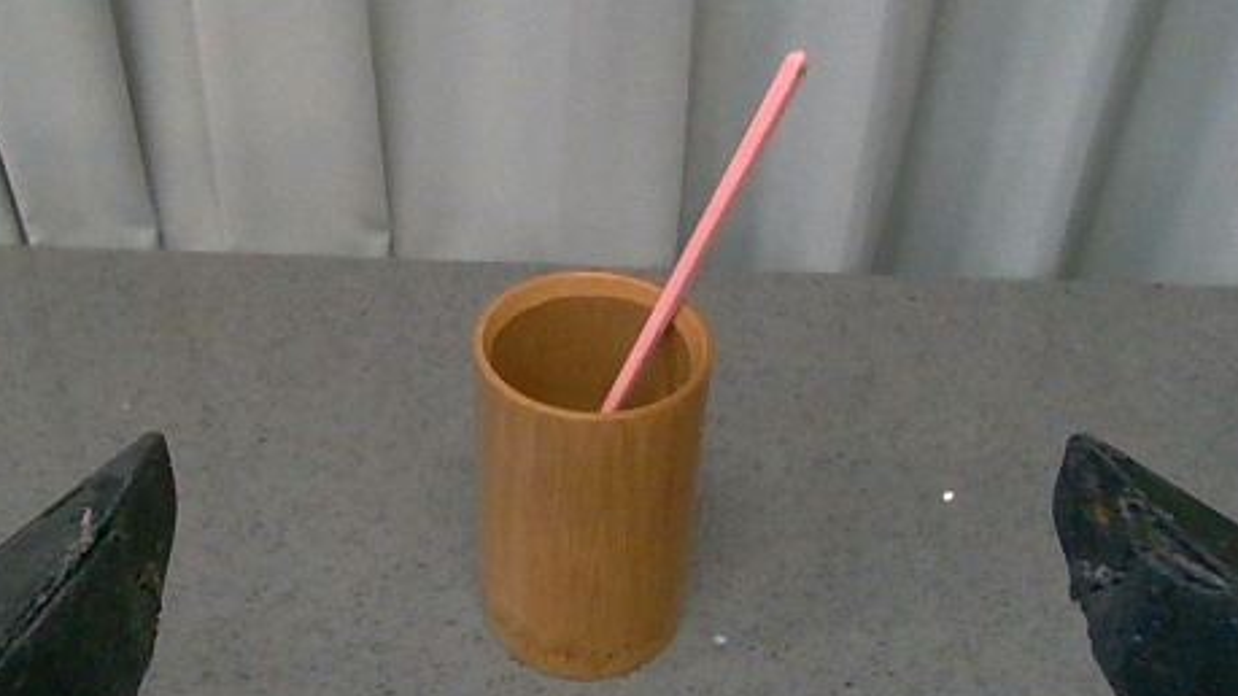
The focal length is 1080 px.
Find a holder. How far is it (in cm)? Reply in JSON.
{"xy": [589, 478], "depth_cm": 34.4}
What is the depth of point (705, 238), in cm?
37.0
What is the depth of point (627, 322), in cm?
39.7
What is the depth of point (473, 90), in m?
0.60
